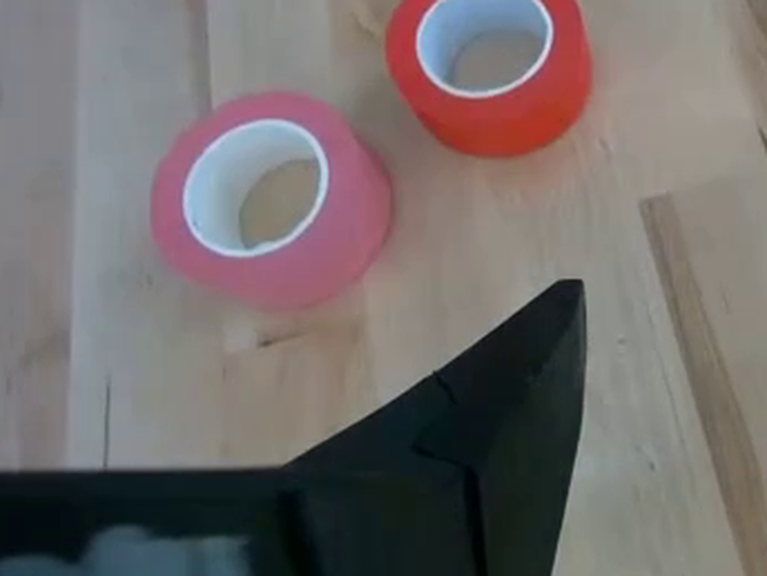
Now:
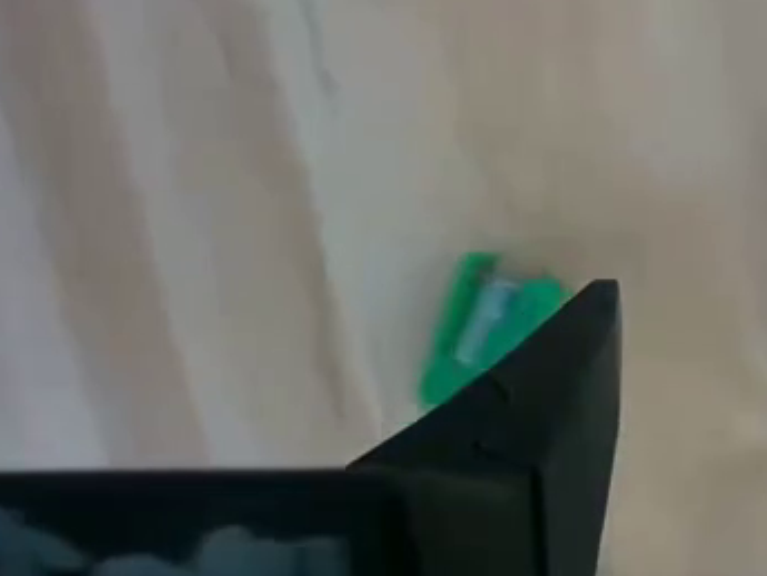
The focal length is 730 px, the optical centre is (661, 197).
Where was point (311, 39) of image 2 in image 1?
[104, 437]
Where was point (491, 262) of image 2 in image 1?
out of view
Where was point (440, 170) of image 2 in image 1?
hidden
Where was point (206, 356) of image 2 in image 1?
out of view
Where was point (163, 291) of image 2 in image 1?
out of view
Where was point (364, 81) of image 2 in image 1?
hidden
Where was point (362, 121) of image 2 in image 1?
hidden
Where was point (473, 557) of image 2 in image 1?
on the gripper
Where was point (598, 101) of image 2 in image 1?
hidden
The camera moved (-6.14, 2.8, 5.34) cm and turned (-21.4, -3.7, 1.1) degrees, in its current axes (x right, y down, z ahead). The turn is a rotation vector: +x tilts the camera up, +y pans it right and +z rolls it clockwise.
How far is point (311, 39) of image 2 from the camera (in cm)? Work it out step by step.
Match in image 1: (104, 437)
Lens distortion: too large to triangulate
Estimated depth ≈ 17.6 cm
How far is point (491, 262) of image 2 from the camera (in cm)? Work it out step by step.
Match in image 1: out of view, so can't triangulate
Estimated depth ≈ 17.1 cm
